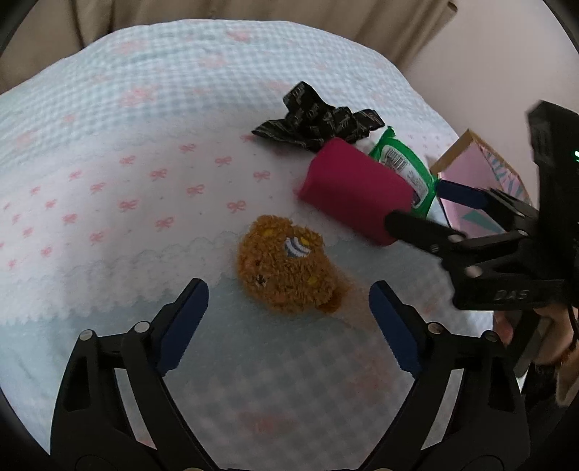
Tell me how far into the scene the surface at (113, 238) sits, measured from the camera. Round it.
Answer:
0.14 metres or so.
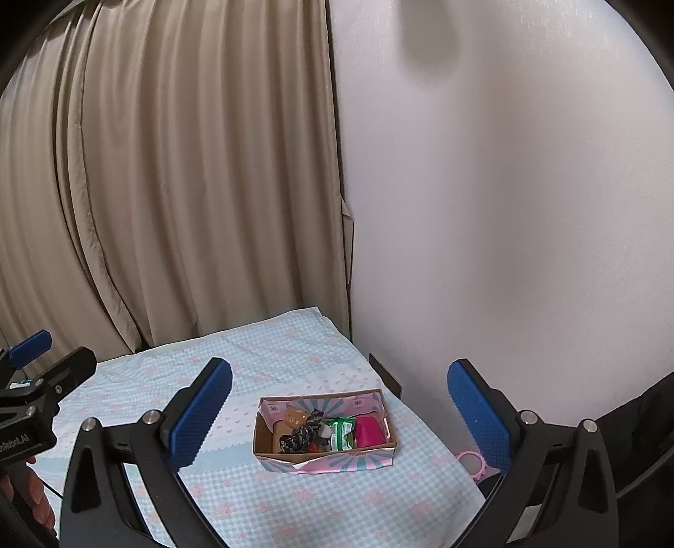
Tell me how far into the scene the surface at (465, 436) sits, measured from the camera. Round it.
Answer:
0.60 metres or so.
